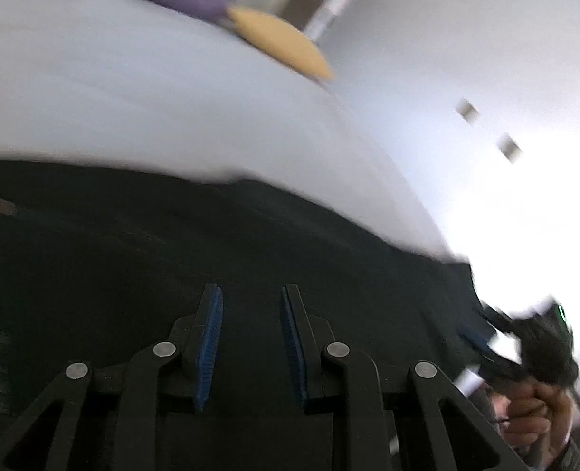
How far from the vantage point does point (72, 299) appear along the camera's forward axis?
0.418 feet

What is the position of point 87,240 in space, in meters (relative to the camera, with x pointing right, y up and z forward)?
(-0.126, -0.005, 0.152)

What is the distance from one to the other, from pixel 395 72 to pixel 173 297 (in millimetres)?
2506

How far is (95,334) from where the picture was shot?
0.13m

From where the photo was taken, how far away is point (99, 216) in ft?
0.56

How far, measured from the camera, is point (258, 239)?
262 mm

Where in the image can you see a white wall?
(497, 55)

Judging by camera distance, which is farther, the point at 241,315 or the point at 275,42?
the point at 275,42

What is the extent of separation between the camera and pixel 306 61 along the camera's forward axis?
1020 millimetres

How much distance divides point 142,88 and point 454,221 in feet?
5.58

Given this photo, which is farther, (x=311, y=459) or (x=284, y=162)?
(x=284, y=162)

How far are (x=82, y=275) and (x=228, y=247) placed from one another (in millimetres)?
121

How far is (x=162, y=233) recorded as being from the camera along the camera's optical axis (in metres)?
0.20

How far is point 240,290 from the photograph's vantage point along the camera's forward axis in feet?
0.71

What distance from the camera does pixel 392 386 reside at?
0.07 meters

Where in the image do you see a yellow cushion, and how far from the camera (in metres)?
(282, 40), 0.966 metres

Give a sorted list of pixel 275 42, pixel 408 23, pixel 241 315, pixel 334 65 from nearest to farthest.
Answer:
pixel 241 315 < pixel 275 42 < pixel 408 23 < pixel 334 65

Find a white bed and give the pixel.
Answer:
[91,92]

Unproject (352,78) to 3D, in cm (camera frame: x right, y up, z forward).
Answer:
(62.5, 146.1, 243.5)

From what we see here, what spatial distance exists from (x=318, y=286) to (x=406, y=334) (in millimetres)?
136
